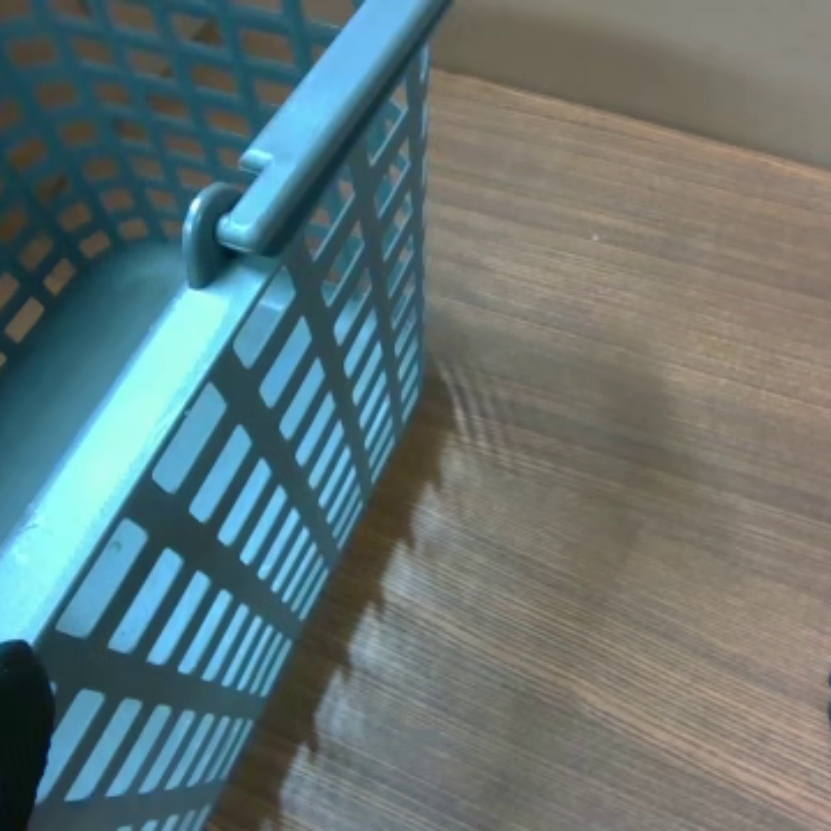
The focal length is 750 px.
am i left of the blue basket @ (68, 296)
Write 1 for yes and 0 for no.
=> 0
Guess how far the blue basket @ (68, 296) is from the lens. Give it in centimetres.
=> ~46.0 centimeters.
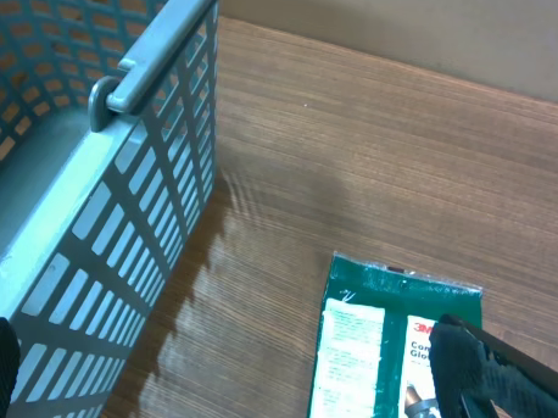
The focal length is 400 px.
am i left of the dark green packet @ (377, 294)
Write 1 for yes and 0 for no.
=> 1
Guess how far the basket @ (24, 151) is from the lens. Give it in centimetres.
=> ~45.6 centimeters.
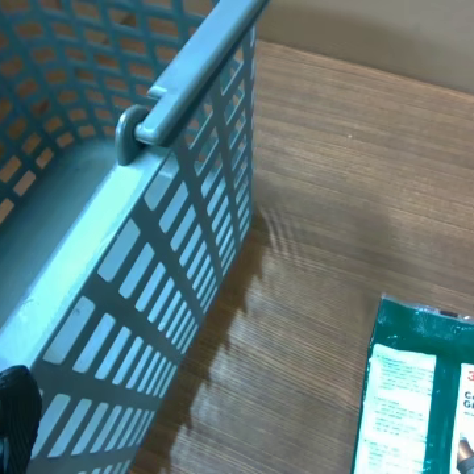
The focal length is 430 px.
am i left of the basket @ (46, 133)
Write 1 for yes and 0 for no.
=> 0
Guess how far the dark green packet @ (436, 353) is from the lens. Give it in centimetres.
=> ~36.4 centimeters.
